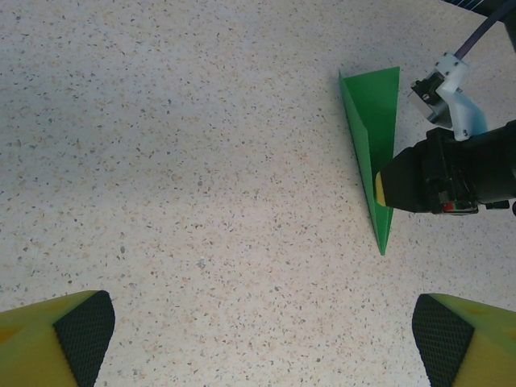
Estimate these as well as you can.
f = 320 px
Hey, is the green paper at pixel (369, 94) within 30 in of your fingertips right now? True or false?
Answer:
true
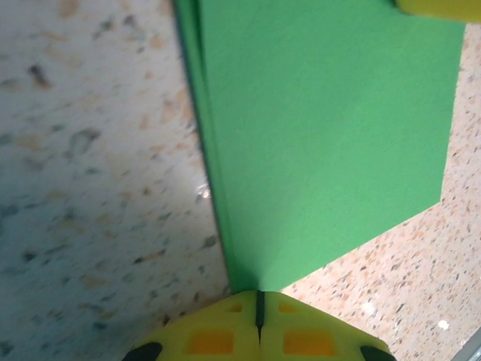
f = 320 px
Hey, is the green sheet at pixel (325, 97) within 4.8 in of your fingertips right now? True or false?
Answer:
true
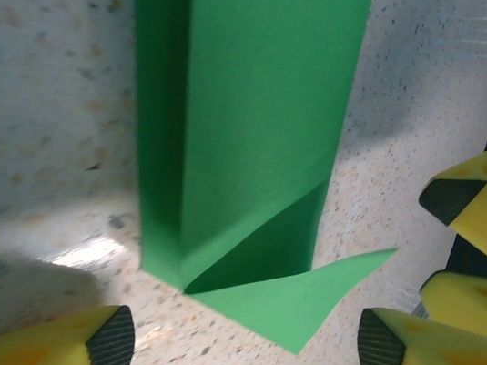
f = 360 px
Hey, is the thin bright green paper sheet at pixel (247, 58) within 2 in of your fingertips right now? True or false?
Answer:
false
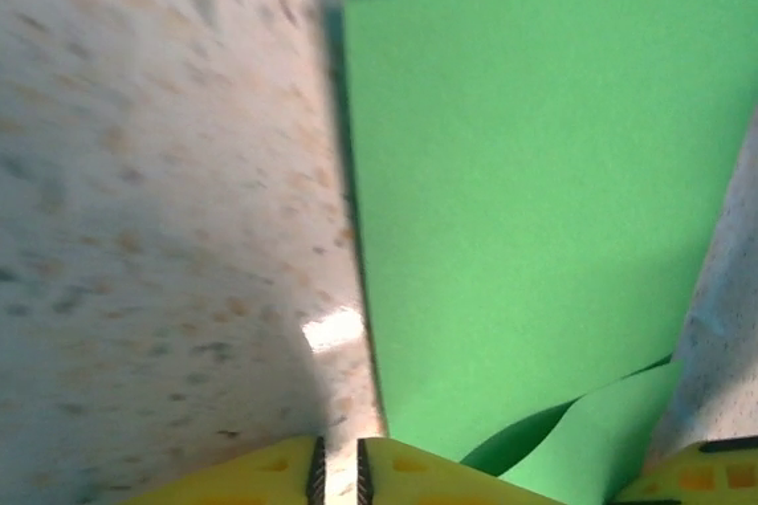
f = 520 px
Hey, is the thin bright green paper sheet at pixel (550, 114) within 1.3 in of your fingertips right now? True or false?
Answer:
false
